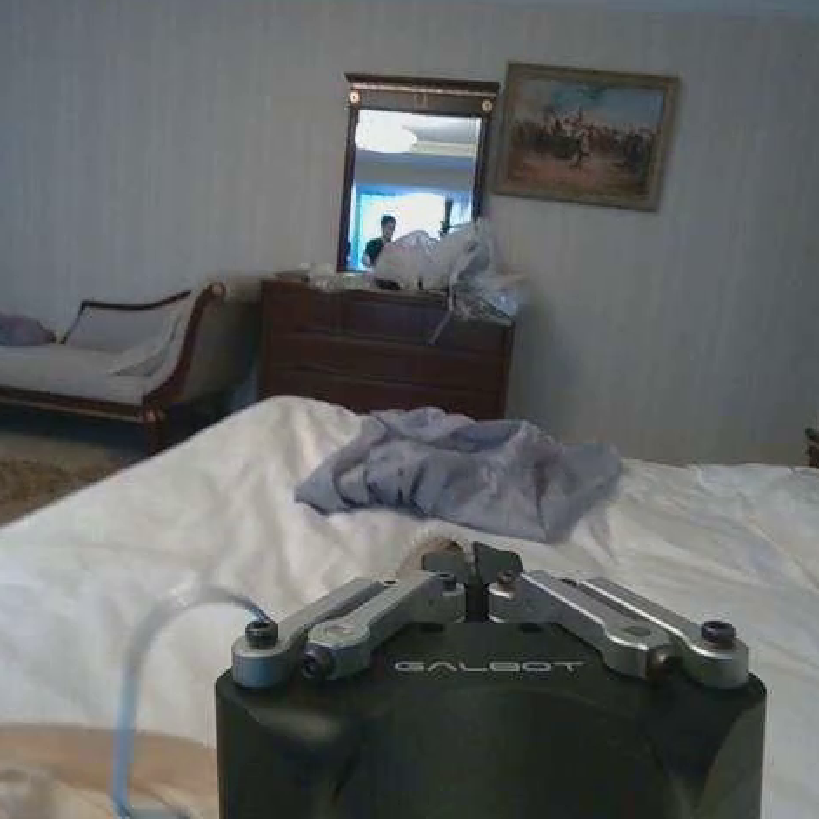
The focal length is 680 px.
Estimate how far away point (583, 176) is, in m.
3.318
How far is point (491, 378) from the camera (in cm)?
304.0
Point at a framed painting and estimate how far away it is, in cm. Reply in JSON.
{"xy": [585, 133], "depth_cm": 328.0}
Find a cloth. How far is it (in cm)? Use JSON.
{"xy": [499, 475], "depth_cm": 107.8}
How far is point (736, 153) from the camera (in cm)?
321.0
